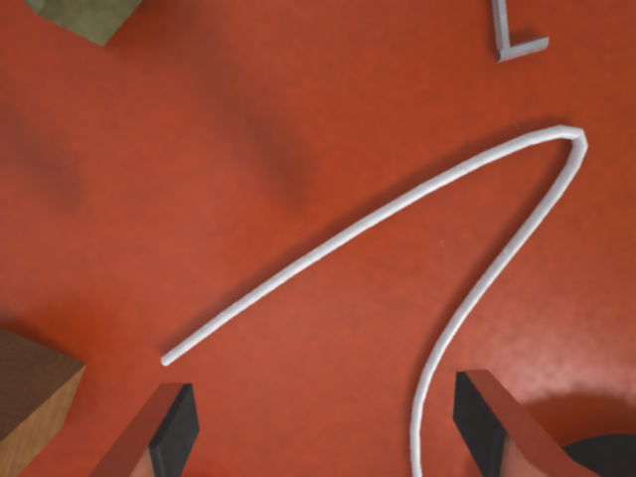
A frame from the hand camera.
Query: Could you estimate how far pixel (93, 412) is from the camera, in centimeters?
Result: Approximately 14.6 cm.
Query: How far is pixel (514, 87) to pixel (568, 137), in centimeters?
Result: Somewhere around 2.6 cm.
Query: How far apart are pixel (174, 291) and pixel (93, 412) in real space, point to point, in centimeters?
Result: roughly 7.5 cm
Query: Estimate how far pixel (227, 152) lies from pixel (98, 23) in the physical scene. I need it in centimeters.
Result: 5.2 cm or so.
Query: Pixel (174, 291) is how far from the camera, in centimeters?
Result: 13.0 cm from the camera.
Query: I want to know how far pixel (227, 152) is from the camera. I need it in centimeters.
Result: Its depth is about 11.5 cm.
